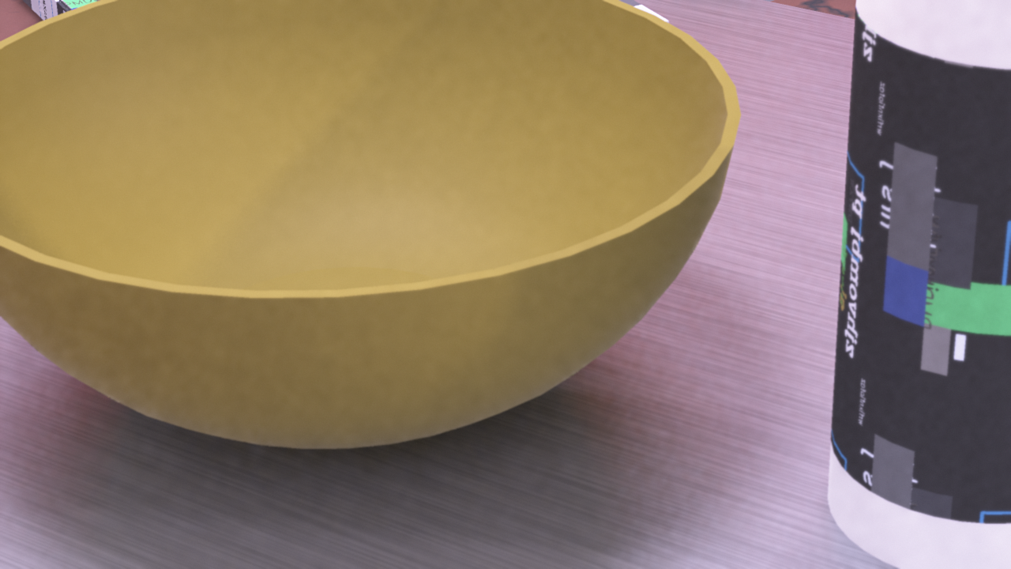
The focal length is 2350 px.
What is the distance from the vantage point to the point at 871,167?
45.5 centimetres

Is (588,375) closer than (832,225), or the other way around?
(588,375)

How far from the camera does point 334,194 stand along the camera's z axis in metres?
0.61

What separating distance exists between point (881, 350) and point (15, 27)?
1.287 ft

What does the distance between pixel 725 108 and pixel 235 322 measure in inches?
5.31

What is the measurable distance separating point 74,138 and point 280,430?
134 mm

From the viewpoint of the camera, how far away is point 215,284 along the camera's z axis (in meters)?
0.59

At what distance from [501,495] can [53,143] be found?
15.6cm

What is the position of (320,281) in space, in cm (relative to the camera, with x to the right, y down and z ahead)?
(-4.7, -0.1, 59.3)

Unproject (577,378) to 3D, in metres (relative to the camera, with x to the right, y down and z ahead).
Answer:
(0.017, 0.022, 0.556)

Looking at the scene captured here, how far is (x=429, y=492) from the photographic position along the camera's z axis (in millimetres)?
513

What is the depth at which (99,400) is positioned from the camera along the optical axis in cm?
55.1

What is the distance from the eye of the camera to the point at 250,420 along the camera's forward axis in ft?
1.60

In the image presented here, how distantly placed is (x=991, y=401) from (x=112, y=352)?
0.18m

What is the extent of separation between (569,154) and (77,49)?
127 mm

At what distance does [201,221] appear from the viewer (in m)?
0.60

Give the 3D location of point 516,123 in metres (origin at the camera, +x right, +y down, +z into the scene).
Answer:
(0.003, -0.042, 0.610)

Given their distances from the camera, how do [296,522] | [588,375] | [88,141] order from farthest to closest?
[88,141], [588,375], [296,522]

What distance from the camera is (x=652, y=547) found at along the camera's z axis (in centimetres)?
49.4

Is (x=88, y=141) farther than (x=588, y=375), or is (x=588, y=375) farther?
(x=88, y=141)

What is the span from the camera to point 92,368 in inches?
19.26

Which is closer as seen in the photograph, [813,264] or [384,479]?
[384,479]

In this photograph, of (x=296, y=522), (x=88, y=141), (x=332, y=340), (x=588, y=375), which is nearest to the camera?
(x=332, y=340)
